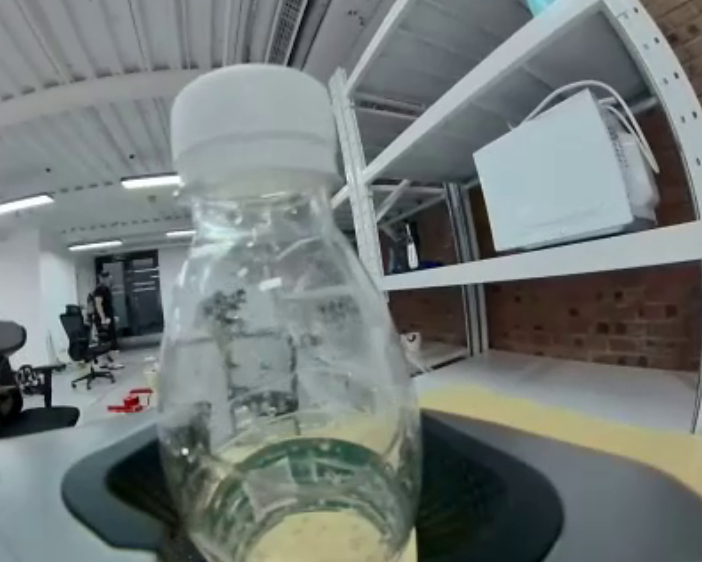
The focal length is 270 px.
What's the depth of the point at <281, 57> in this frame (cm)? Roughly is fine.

145 cm

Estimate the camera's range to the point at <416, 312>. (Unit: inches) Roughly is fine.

71 in

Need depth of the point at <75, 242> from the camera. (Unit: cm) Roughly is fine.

354 cm

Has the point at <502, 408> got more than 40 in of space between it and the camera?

no

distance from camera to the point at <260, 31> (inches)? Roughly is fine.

56 in

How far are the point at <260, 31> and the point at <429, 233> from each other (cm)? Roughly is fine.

185 cm

